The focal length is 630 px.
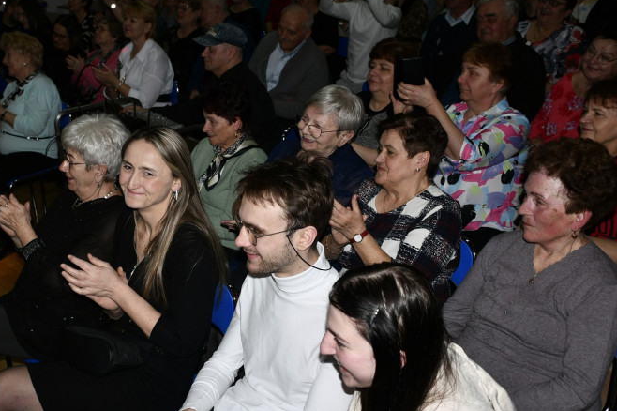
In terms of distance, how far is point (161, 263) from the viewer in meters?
2.05

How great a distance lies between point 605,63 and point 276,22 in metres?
4.46

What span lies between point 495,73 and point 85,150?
1.85 m

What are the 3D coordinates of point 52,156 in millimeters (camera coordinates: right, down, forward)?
(-1715, -332, 4082)

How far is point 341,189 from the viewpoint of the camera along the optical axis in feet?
9.24

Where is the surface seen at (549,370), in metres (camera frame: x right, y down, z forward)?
(0.69, 0.48, 1.89)

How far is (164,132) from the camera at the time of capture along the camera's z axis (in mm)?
2224

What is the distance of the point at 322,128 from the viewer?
2.90m

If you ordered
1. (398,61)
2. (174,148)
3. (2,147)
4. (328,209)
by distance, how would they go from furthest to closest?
(2,147)
(398,61)
(174,148)
(328,209)

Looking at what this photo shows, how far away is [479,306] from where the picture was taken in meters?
2.07

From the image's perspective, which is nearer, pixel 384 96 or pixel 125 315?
pixel 125 315

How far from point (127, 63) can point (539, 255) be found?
11.6ft

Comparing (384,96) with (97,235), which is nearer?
(97,235)

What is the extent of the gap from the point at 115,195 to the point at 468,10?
3.39 metres

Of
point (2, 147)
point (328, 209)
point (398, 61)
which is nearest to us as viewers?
point (328, 209)

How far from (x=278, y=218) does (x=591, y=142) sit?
40.1 inches

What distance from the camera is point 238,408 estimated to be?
1806mm

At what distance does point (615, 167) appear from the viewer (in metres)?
2.01

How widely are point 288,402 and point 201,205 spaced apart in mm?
788

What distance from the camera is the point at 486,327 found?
2.05m

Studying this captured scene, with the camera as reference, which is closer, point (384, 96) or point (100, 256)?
point (100, 256)

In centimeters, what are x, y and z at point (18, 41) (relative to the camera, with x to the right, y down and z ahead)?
(-187, -106, 392)

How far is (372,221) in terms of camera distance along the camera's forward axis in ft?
8.00
